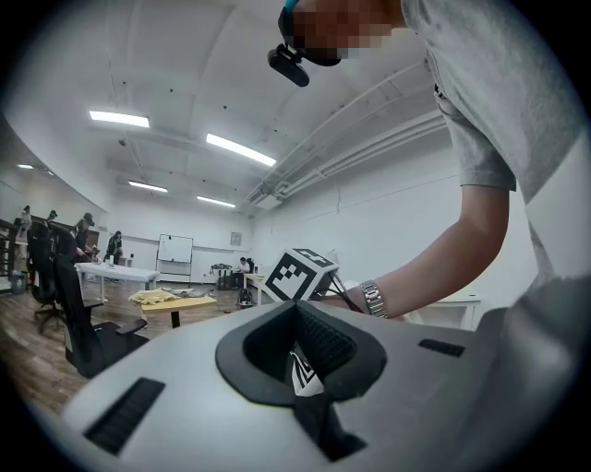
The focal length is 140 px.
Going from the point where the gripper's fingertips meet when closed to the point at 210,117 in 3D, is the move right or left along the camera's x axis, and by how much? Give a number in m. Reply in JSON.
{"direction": "left", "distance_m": 1.583}

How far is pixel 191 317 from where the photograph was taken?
235.8cm

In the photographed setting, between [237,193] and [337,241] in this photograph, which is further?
[237,193]

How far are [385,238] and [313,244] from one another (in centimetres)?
150.0

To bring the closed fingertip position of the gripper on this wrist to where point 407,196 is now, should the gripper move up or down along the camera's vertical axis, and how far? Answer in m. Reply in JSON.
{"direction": "up", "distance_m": 0.619}

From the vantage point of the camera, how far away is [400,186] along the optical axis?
1776 mm

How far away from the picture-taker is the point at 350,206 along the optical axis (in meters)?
2.436

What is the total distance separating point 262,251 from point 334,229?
305.5 cm

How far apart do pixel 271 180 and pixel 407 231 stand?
3.351 metres

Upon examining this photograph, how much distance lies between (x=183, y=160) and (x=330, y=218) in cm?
371.5

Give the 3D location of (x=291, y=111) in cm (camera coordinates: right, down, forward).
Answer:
(-7.4, -224.8, 201.9)

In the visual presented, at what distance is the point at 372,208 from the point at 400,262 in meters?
0.952

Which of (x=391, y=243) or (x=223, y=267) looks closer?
(x=391, y=243)

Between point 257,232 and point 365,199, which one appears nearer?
point 365,199

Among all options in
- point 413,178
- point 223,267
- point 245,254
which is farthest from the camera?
point 245,254

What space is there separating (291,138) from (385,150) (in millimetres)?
1887

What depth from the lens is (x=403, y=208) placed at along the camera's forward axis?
5.707ft

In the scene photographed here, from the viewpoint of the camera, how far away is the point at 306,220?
3292 mm

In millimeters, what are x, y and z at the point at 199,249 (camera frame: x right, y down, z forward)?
(-3775, 564, 4805)

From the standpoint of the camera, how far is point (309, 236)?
3145 mm

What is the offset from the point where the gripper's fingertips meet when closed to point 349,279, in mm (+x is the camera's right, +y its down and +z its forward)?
(938, 733, 2174)

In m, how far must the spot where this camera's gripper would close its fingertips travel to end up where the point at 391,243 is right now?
2.237

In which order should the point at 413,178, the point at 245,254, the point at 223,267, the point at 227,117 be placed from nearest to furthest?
the point at 413,178 → the point at 227,117 → the point at 223,267 → the point at 245,254

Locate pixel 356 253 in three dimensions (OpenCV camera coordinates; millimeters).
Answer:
(1049, 309, 2251)

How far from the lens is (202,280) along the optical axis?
15.426ft

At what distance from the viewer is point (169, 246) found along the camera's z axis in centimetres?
402.7

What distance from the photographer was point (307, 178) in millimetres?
2582
